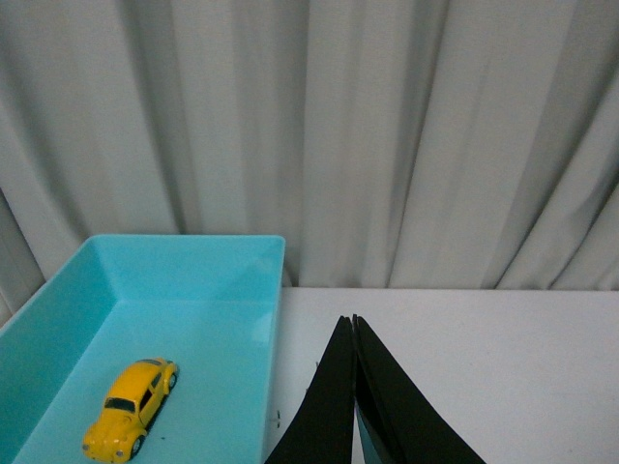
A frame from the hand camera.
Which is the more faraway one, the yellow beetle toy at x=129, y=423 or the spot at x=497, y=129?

the spot at x=497, y=129

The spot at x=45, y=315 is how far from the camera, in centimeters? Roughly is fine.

about 39 cm

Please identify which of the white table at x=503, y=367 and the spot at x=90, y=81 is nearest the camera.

the spot at x=90, y=81

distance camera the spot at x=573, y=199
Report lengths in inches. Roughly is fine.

about 18 in

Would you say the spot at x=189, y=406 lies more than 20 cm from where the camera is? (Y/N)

Y

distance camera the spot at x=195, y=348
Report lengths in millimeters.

about 453 mm

